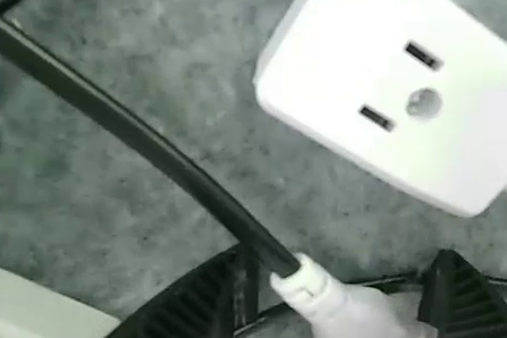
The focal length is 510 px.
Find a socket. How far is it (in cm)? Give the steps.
Pixel: (407, 123)
Endpoints: (371, 172), (469, 15)
Apparent span = sqrt((469 - 371)^2 + (172 - 15)^2) = 185 px
Actual span: about 2.8 cm
Distance from the camera = focal length * actual span / apparent span = 510 * 2.8 / 185 = 7.7 cm
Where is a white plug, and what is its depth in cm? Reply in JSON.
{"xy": [361, 335], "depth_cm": 11.1}
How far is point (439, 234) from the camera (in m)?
0.12
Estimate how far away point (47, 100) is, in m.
0.10
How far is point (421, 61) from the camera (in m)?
0.08
